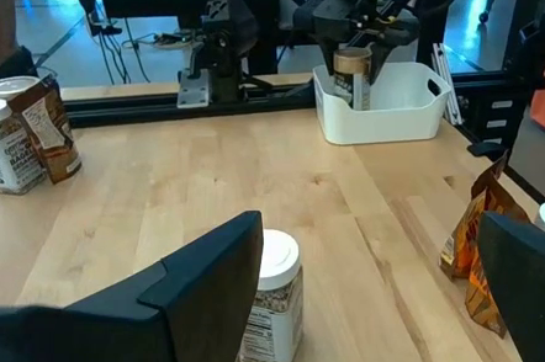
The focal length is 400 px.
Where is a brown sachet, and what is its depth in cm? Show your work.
Location: (38, 107)
Edge pixels: (29, 87), (76, 171)
Size in pixels = √((76 - 29)² + (171 - 87)²) = 96 px
Actual size ≈ 11.4 cm
Depth = focal length × actual size / size in pixels = 400 × 11.4 / 96 = 47.5 cm
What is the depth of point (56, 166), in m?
0.492
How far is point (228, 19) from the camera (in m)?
0.586
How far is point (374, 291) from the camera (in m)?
0.372
